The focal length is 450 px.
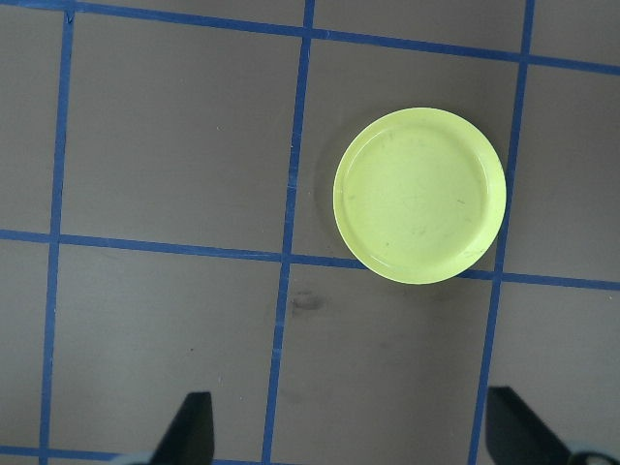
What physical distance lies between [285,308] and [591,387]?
0.368m

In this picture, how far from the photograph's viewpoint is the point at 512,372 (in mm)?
511

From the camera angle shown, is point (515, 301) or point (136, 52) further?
point (515, 301)

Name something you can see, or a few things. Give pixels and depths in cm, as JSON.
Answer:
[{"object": "yellow plate", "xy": [418, 195], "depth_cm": 48.3}]

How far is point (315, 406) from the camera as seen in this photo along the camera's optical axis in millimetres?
502

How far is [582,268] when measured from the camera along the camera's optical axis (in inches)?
19.87

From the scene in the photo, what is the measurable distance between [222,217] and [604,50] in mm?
451

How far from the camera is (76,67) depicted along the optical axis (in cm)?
45.5

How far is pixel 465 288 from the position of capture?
1.637ft

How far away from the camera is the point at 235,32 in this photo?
1.511ft

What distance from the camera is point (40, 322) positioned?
476 millimetres

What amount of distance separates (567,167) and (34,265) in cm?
58.4

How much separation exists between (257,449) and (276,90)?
395 millimetres

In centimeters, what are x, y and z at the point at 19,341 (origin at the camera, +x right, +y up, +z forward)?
(-31.4, -11.7, 47.7)

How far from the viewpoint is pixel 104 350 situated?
0.483 m

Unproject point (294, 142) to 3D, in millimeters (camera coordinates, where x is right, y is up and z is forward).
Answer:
(-21, 94, 474)

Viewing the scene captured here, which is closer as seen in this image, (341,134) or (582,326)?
(341,134)

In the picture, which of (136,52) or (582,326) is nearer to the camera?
(136,52)
